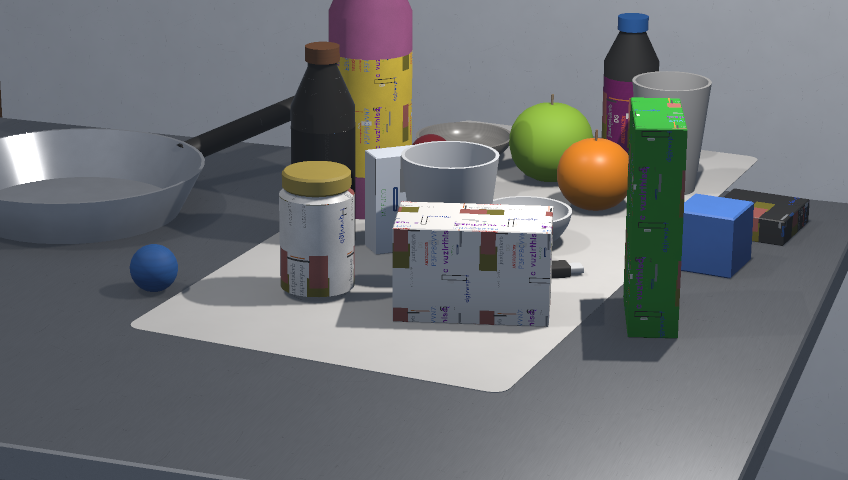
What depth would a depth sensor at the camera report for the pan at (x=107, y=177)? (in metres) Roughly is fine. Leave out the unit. 2.1
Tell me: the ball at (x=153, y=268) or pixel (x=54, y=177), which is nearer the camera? ball at (x=153, y=268)
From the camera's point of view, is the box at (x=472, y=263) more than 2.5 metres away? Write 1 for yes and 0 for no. 0
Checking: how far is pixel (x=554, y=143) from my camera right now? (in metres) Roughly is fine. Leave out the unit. 2.1
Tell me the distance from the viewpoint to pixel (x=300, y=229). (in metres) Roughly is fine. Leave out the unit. 1.8
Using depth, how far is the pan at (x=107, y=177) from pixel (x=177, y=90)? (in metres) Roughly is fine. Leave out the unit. 0.6
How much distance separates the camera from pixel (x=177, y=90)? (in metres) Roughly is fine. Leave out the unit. 2.7
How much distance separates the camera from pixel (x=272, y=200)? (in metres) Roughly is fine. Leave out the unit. 2.1
